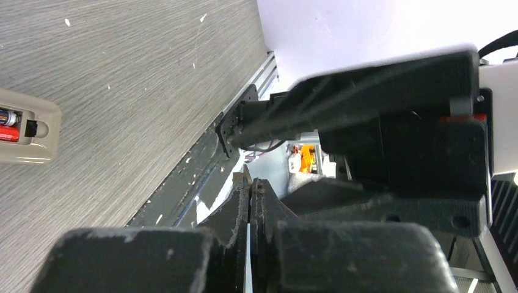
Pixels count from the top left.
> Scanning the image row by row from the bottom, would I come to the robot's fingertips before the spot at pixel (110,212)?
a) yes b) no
b)
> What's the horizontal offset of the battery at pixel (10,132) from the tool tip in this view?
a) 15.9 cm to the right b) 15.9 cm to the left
b)
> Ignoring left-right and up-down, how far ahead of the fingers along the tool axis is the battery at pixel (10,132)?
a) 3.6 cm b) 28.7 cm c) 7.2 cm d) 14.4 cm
a)
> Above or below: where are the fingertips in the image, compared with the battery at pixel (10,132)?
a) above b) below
b)
